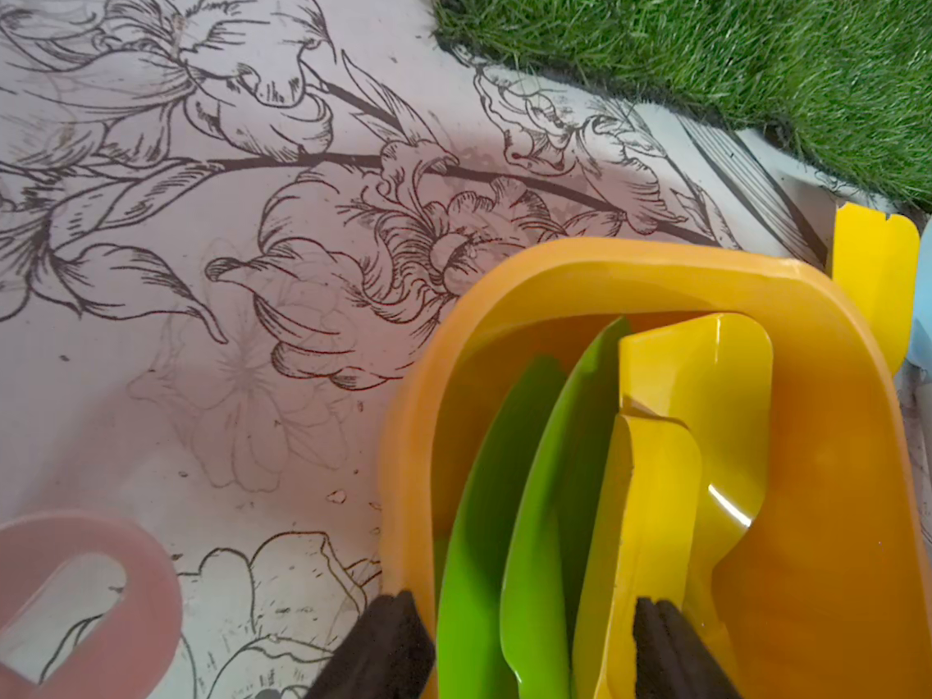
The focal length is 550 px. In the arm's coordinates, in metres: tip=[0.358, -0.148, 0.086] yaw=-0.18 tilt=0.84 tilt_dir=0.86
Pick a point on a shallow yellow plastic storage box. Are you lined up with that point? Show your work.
Shallow yellow plastic storage box: pixel (824, 590)
Going straight down, the gripper lands at: (458, 589)
Offset right in the image ≈ 0.123 m
Offset up in the image ≈ -0.012 m
Image right, in the arm's axes = (cos(yaw), sin(yaw)) = (cos(-0.18), sin(-0.18)) = (0.984, -0.179)
Image up, in the arm's axes = (-sin(yaw), cos(yaw)) = (0.179, 0.984)
Move = offset right × image right + offset up × image up = 0.123 × (0.984, -0.179) + (-0.012) × (0.179, 0.984) = (0.119, -0.034) m
Target = tip + move = (0.358, -0.148) + (0.119, -0.034) = (0.477, -0.182) m
Length of the move = √(0.119² + (-0.034)²) = 0.124 m
Lined up (within 0.02 m)? 0.124 ≥ 0.02, so no
